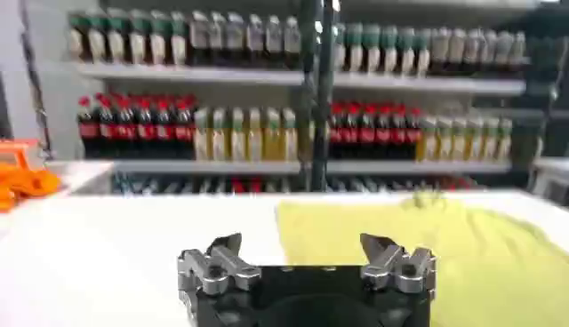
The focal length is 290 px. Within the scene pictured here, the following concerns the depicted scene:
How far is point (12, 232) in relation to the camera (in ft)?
1.467

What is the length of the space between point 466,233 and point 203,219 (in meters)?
0.448

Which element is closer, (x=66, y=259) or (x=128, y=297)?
(x=128, y=297)

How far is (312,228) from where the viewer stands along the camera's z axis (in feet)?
1.606

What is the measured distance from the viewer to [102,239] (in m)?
0.439

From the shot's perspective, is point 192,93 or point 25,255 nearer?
point 25,255

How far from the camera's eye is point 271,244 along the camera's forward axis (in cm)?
44.5

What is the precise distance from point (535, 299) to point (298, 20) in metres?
1.074

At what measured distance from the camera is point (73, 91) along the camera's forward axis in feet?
3.513

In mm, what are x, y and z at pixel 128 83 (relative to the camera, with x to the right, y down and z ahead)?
(-574, -308, 1067)

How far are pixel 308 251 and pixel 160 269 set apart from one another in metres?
0.204

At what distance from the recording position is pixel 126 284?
0.355 metres

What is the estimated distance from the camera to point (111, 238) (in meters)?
0.442

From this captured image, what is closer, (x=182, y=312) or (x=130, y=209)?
(x=182, y=312)

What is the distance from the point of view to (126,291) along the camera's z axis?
0.344 metres

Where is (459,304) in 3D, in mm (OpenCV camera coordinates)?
(205, 162, 343)

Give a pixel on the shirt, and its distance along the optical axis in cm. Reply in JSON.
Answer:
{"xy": [444, 244], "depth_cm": 45.8}

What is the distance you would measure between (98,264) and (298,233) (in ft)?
0.936
